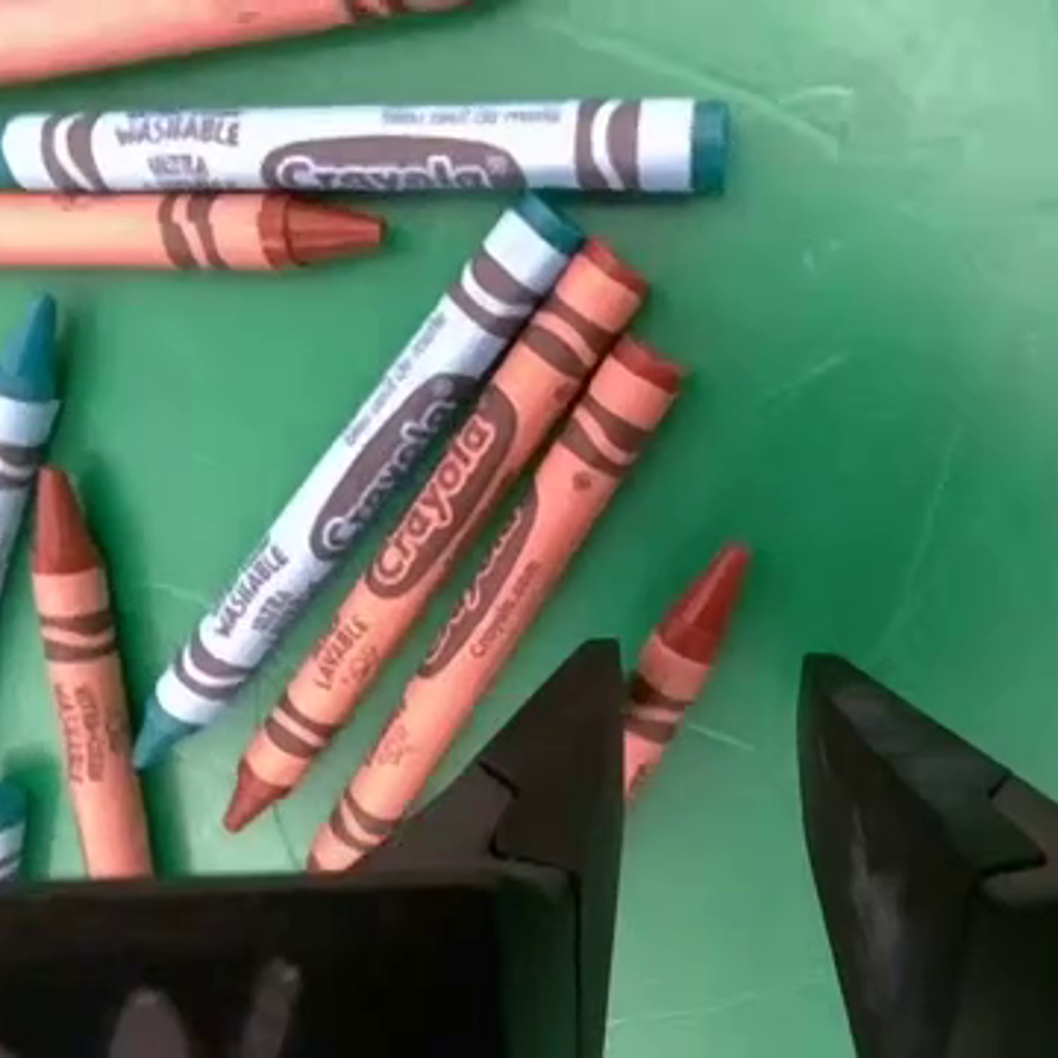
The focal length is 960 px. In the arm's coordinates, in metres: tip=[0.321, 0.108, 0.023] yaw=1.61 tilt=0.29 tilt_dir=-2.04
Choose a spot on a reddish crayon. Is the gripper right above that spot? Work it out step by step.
Reddish crayon: at (674, 653)
Going straight down, the gripper lands at: (721, 685)
Offset right in the picture ≈ -0.005 m
Offset up in the picture ≈ 0.005 m
Picture right, in the arm's axes = (cos(yaw), sin(yaw)) = (cos(1.61), sin(1.61)) = (-0.039, 0.999)
Picture up, in the arm's axes = (-sin(yaw), cos(yaw)) = (-0.999, -0.039)
Move = offset right * picture right + offset up * picture up = -0.005 * (-0.039, 0.999) + 0.005 * (-0.999, -0.039) = (-0.005, -0.005) m
Goal = tip + move = (0.321, 0.108) + (-0.005, -0.005) = (0.316, 0.103) m
Distance to move = sqrt((-0.005)^2 + (-0.005)^2) = 0.007 m
Lined up (within 0.02 m)? 0.007 < 0.02, so yes
